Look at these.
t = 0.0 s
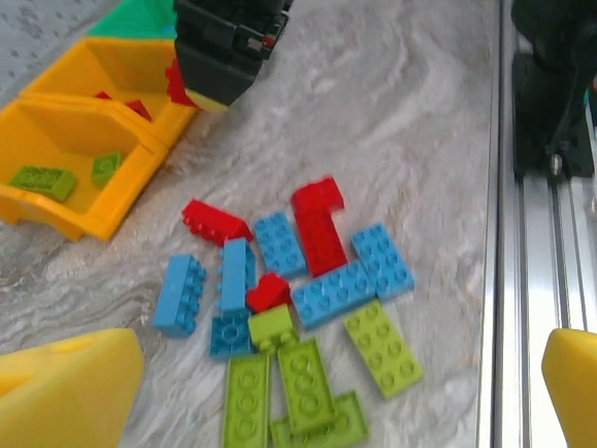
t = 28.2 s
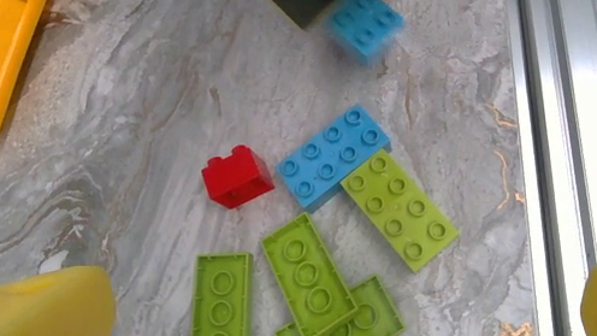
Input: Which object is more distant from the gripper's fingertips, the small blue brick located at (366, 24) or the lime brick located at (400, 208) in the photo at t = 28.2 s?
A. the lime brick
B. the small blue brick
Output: B.
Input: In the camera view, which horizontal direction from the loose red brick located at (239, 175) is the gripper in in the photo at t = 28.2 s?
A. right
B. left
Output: A.
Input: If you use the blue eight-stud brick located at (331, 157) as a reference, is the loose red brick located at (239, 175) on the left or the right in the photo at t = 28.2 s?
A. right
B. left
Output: B.
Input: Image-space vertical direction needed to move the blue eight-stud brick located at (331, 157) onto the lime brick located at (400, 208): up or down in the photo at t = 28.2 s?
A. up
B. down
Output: B.
